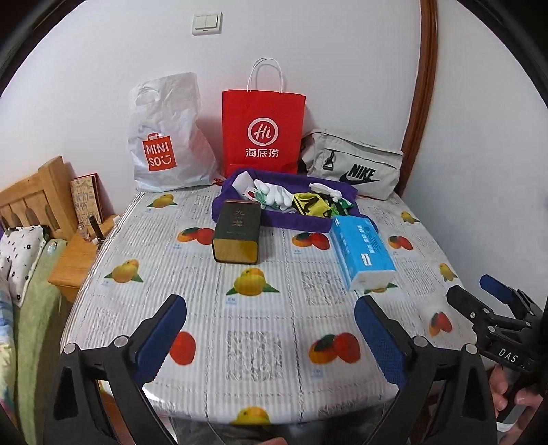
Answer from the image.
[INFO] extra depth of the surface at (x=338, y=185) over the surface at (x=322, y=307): 273 mm.
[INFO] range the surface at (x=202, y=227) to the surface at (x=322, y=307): 301 mm.
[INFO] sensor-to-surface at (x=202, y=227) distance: 452 mm.
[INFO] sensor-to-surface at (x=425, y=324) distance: 297 mm.
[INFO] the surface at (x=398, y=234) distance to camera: 503 mm.
